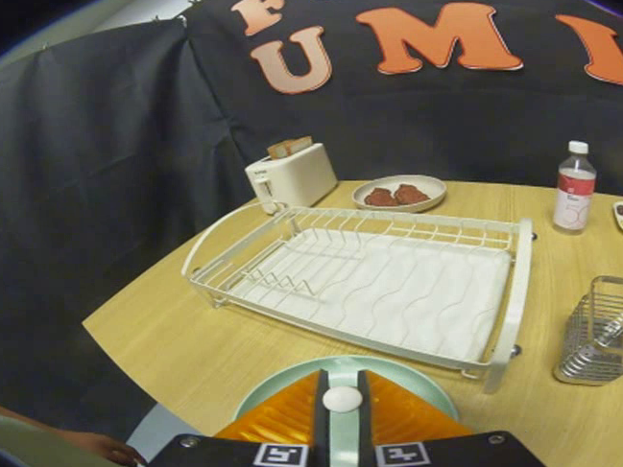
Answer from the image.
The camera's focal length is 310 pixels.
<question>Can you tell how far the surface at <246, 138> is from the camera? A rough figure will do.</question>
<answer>Approximately 44 in</answer>
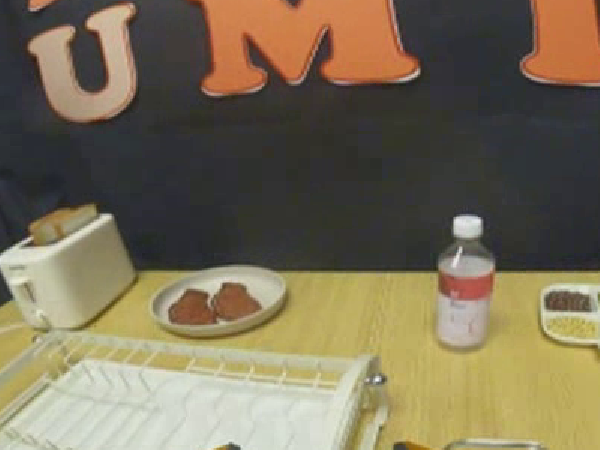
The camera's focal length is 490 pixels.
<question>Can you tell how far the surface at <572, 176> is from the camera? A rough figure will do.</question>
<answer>Approximately 27 in</answer>
